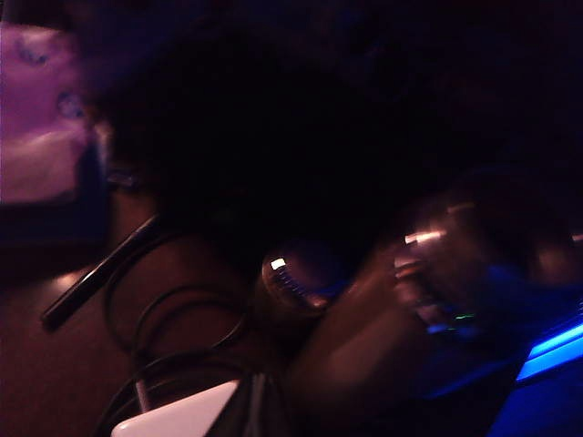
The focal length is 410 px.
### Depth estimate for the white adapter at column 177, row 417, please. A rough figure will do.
about 10 in

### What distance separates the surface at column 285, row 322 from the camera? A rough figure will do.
about 12 in

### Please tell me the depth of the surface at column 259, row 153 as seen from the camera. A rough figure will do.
about 17 in

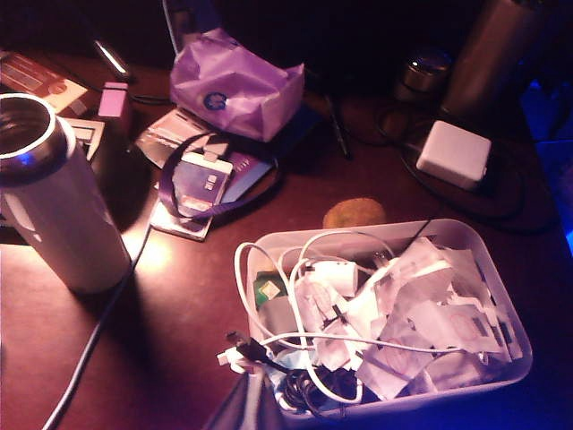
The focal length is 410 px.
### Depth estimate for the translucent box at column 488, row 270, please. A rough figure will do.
about 15 in

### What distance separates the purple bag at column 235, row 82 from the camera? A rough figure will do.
about 18 in

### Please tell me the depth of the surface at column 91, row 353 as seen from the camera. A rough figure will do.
about 15 in

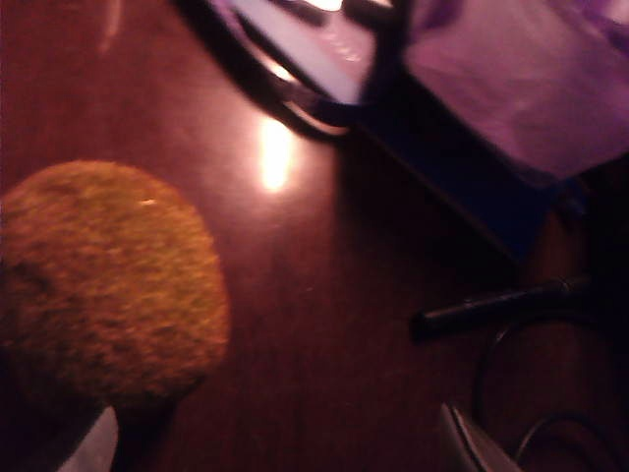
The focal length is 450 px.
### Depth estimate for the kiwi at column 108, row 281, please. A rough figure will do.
about 4 in

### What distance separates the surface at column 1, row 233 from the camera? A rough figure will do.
about 4 in

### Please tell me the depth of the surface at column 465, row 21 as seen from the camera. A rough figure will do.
about 7 in

